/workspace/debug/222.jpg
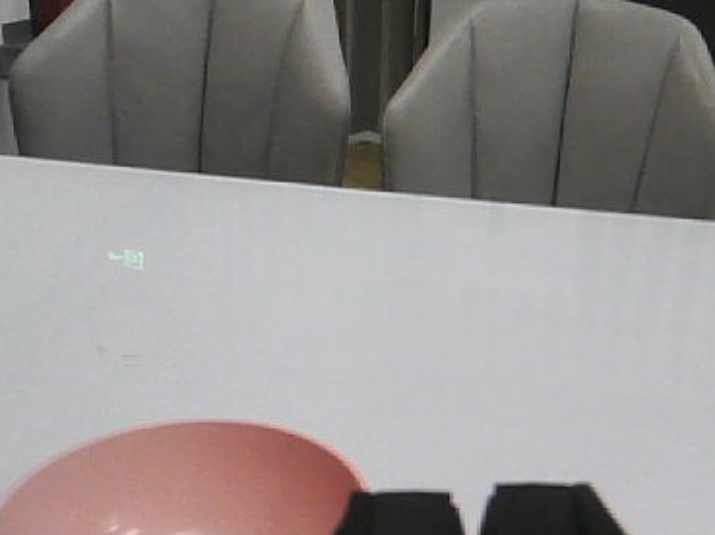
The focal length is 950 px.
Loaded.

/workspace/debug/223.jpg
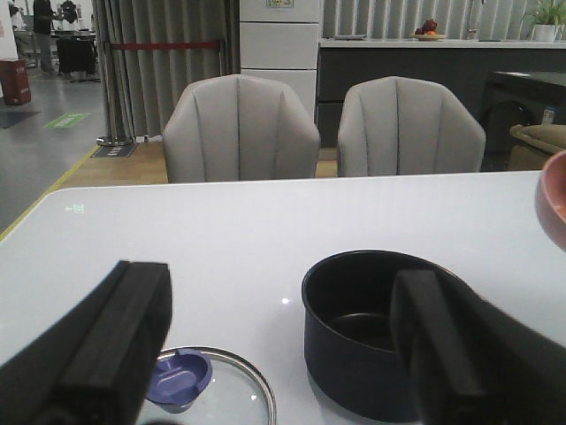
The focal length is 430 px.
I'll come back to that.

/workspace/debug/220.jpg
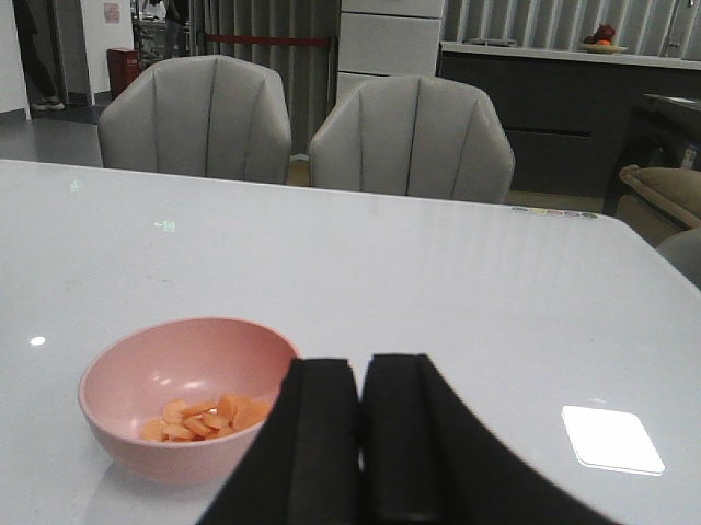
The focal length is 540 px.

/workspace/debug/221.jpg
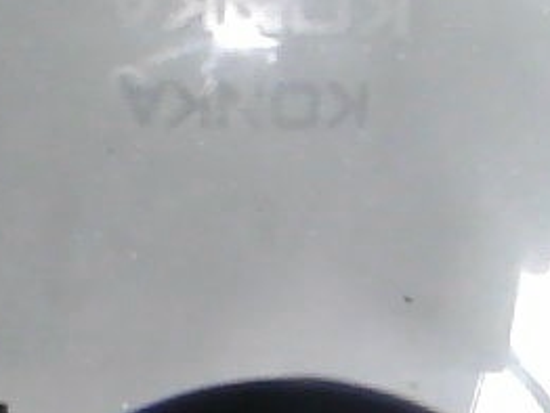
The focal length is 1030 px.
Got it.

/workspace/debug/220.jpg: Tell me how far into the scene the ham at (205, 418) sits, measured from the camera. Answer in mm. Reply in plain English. Around 368 mm.
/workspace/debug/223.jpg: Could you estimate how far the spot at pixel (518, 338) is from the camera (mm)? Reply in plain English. Depth: 75 mm.
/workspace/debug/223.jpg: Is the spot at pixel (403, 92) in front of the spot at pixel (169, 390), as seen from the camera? no
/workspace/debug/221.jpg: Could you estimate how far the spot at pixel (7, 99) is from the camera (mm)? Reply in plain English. That's 141 mm.
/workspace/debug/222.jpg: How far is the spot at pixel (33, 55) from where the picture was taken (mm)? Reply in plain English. I'd estimate 1384 mm.
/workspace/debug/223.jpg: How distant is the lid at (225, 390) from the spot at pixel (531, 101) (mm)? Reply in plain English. That's roughly 2144 mm.
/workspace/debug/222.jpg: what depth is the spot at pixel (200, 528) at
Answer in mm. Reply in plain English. Approximately 414 mm.
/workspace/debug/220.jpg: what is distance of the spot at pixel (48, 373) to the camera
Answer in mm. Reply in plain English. 426 mm from the camera.
